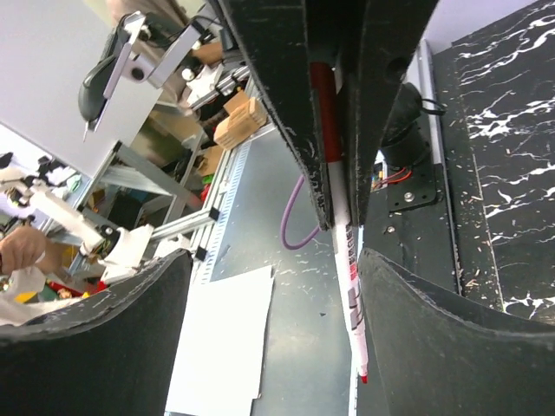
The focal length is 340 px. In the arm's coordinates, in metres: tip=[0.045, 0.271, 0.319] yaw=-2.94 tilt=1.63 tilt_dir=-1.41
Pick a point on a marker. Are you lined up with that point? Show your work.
Marker: at (323, 75)
Going straight down, the gripper lands at: (466, 408)
Error right in the picture ≈ 0.052 m (as if seen from straight overhead; perspective puts the point's pixel left of the landing spot)
Error up in the picture ≈ 0.043 m
Picture right, in the arm's axes = (cos(yaw), sin(yaw)) = (cos(-2.94), sin(-2.94)) = (-0.980, -0.200)
Picture up, in the arm's axes = (-sin(yaw), cos(yaw)) = (0.200, -0.980)
Move = error right × picture right + error up × picture up = 0.052 × (-0.980, -0.200) + 0.043 × (0.200, -0.980) = (-0.042, -0.053) m
Target = tip + move = (0.045, 0.271) + (-0.042, -0.053) = (0.003, 0.218) m
Distance to move = √((-0.042)² + (-0.053)²) = 0.068 m
Lined up (within 0.02 m)? 0.068 ≥ 0.02, so no
